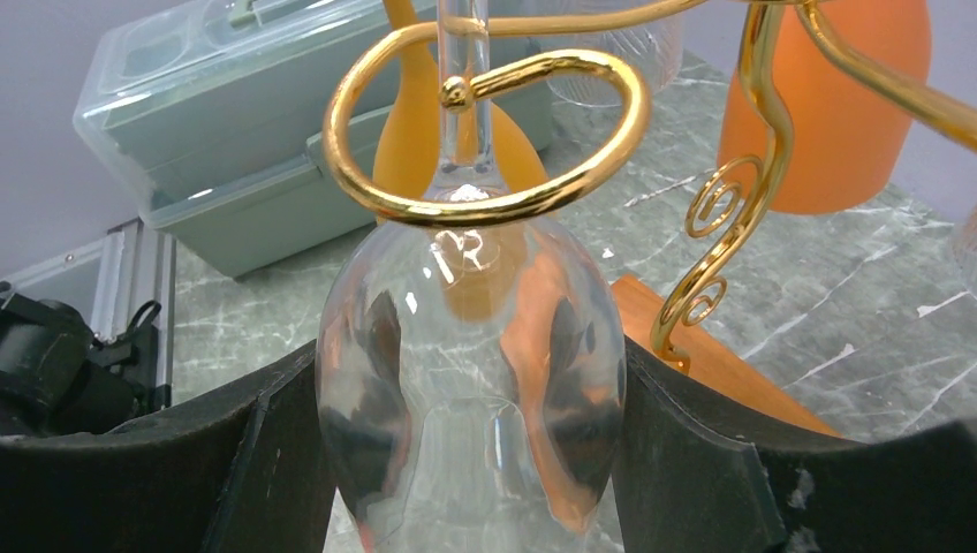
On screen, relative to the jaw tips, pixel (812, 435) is lower.
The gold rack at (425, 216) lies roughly 8.7 cm from the fingertips.
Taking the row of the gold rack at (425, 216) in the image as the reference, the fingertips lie below it.
